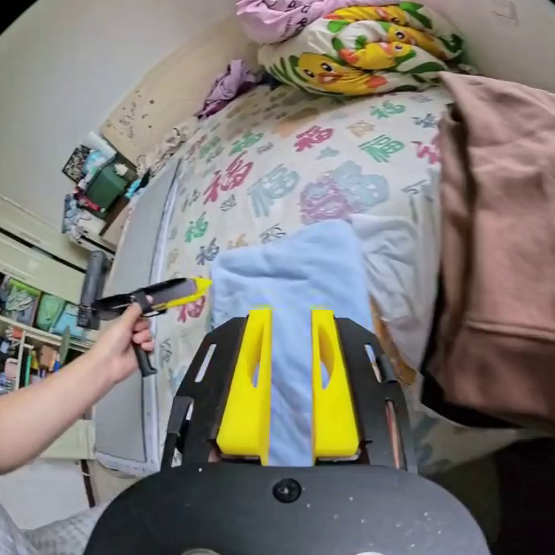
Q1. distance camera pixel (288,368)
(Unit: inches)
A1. 15.1

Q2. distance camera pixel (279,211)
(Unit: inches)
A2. 24.7

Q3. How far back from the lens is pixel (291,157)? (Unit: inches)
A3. 28.9

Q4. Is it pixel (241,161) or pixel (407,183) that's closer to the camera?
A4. pixel (407,183)

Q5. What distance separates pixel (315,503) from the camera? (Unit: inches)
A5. 1.3

